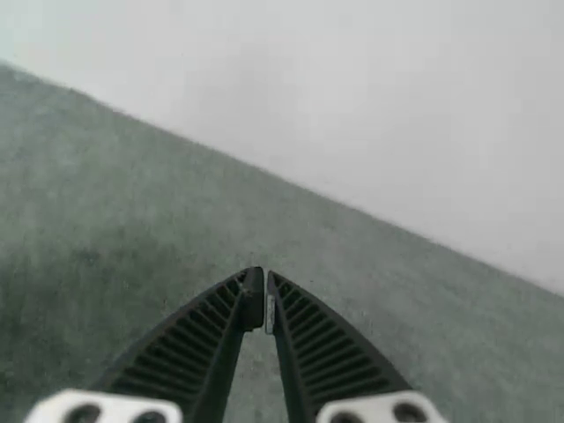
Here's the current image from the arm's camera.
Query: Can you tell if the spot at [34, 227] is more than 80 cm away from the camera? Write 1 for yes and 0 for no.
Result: 0
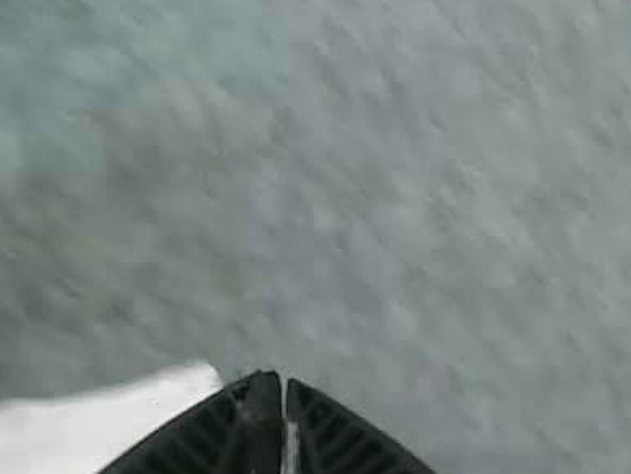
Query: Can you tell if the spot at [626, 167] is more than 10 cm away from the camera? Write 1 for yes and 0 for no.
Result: 1
